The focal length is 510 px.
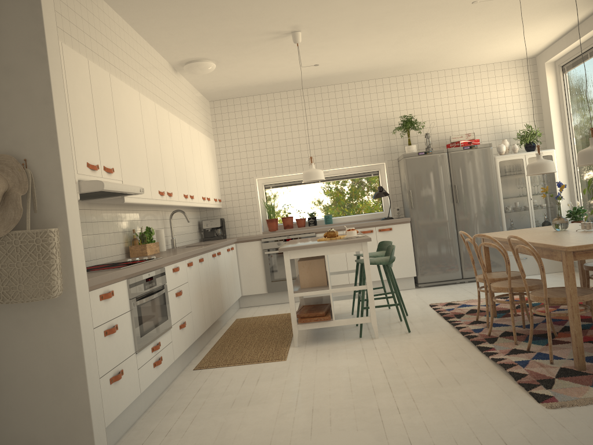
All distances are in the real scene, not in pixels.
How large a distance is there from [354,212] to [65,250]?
17.7ft

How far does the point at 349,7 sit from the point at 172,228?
2920mm

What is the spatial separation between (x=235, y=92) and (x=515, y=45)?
3.62 metres

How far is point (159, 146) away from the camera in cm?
475

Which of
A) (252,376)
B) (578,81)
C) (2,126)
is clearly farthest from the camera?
(578,81)

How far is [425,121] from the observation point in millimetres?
6608

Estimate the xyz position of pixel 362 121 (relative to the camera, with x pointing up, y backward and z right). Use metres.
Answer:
(1.36, -7.20, 0.92)

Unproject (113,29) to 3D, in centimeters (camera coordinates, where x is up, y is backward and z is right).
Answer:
(146, -397, -142)

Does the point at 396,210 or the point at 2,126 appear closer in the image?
the point at 2,126

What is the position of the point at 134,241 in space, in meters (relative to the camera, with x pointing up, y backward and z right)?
(-0.20, -4.50, -1.42)

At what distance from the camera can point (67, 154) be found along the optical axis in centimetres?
243

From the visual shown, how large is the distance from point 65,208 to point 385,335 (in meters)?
2.98

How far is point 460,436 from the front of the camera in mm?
2411

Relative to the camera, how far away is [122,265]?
10.8 feet

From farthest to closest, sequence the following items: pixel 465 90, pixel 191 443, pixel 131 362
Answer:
pixel 465 90 > pixel 131 362 > pixel 191 443

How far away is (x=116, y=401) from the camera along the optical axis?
2.75m

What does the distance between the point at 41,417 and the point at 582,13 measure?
20.0 feet

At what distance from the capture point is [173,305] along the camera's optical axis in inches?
153

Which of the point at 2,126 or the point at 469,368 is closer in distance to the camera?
the point at 2,126

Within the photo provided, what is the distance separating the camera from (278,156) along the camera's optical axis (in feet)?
23.9

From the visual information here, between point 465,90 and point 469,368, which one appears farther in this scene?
point 465,90

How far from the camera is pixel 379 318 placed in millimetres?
5178

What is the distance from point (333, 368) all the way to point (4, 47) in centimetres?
280
